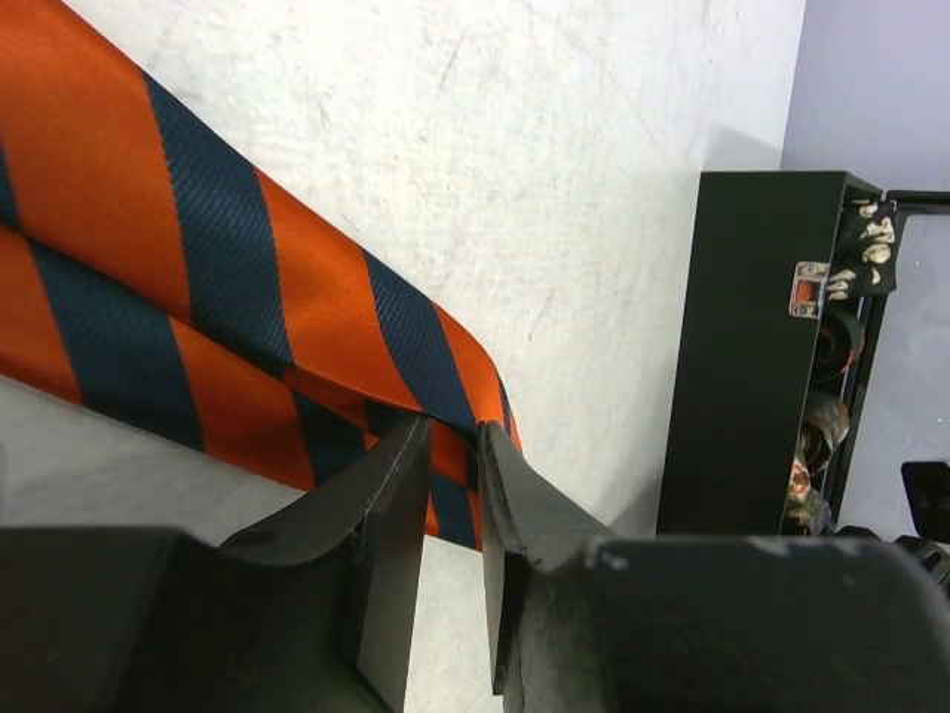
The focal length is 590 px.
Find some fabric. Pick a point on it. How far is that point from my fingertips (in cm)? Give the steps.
Where the fingertips would meet: at (452, 430), depth ≈ 14.9 cm
Fabric: at (180, 300), depth ≈ 11.1 cm
Ahead = object depth − fingertip depth = 11.1 − 14.9 = -3.8 cm
Right of the fingertips ≈ -5.1 cm
Down from the fingertips ≈ -2.9 cm
Total distance = √(ahead² + right² + down²) = √((-3.8)² + (-5.1)² + (-2.9)²) = 7.0 cm
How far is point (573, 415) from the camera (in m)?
0.27
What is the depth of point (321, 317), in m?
0.13
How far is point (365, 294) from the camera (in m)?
0.14
